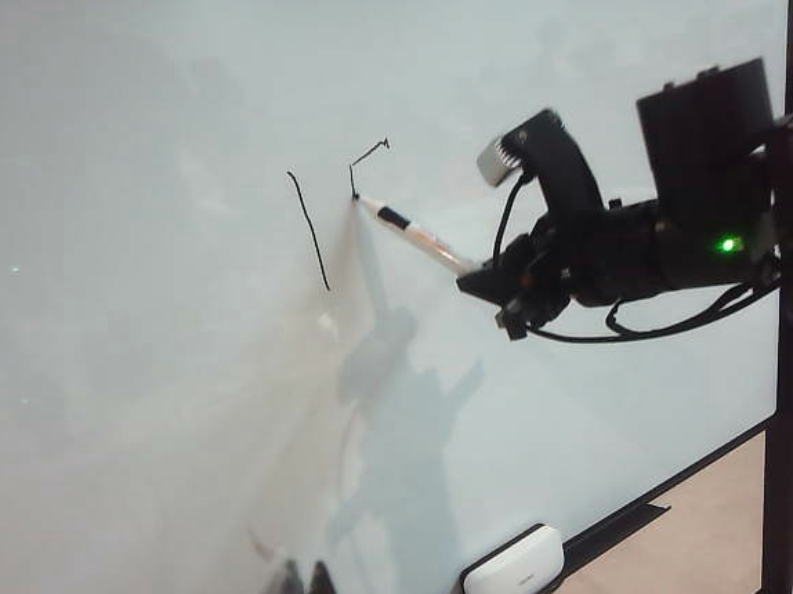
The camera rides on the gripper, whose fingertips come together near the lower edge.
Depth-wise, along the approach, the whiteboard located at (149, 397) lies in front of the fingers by 33.7 cm.
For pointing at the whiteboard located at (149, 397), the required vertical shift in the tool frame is down.
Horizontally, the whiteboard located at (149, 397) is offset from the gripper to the left.
